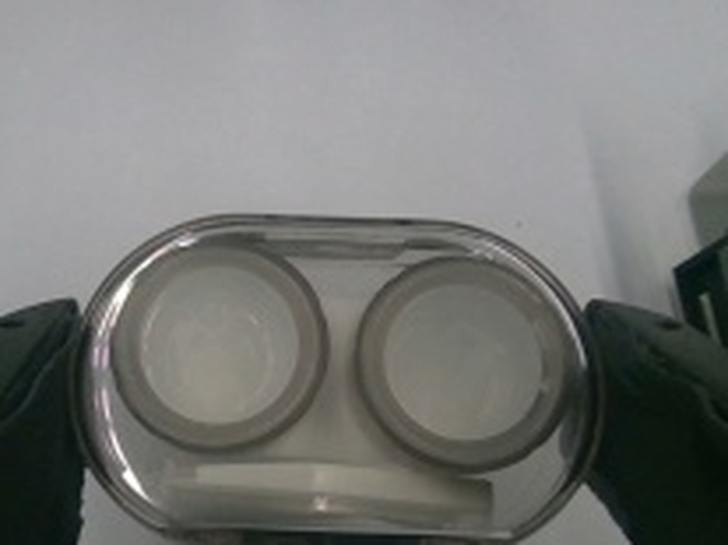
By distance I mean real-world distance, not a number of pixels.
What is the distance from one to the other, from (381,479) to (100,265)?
0.336 ft

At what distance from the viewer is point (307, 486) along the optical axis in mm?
75

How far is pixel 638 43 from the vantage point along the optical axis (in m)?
0.213

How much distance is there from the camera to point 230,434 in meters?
0.075

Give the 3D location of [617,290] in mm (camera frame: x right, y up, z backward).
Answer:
(56, -4, -180)

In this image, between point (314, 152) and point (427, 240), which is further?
point (314, 152)

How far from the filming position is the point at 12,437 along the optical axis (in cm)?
6.5

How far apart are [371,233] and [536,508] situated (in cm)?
3.3

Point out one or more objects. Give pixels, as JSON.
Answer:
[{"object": "clear oval case", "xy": [335, 385]}]

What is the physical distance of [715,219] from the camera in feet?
0.594

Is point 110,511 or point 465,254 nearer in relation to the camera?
point 465,254

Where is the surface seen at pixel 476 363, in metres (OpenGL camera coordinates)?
(0.011, -0.009, -0.080)

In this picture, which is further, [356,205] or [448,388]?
[356,205]

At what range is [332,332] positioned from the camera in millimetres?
81

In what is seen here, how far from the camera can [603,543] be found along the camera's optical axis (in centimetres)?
15.4

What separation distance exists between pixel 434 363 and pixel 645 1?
0.176 meters

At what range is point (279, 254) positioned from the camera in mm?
82
